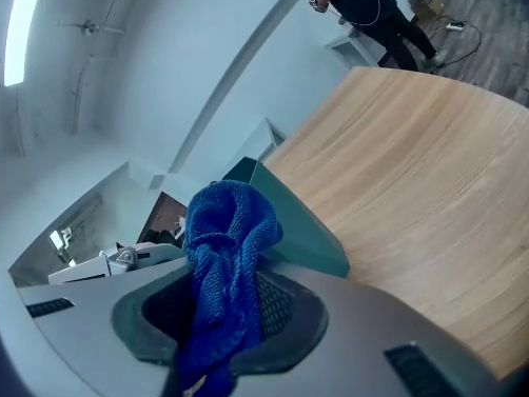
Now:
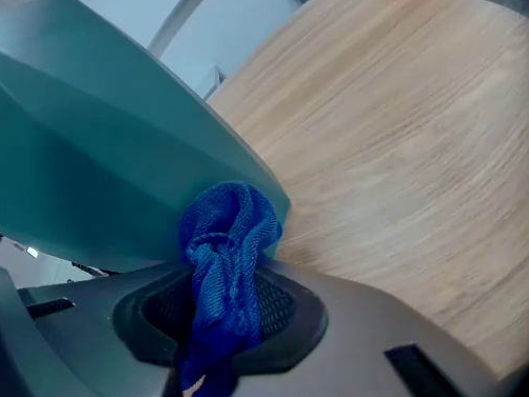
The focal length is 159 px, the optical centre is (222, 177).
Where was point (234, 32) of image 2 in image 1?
[281, 87]
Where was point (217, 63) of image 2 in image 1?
[268, 116]
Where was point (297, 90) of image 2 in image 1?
[356, 180]
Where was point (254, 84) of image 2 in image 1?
[318, 161]
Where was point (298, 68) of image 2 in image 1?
[355, 159]
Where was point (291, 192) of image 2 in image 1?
[353, 256]
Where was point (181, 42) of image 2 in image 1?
[235, 98]
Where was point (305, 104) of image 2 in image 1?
[361, 195]
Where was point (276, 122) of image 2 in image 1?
[342, 205]
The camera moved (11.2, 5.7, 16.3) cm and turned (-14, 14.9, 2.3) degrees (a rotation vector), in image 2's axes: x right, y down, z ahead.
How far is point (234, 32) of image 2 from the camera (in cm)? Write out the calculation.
Match in image 1: (281, 87)
Lens distortion: too large to triangulate
Estimated depth: about 144.8 cm
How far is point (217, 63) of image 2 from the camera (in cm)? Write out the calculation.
Match in image 1: (268, 116)
Lens distortion: too large to triangulate
Estimated depth: about 171.3 cm
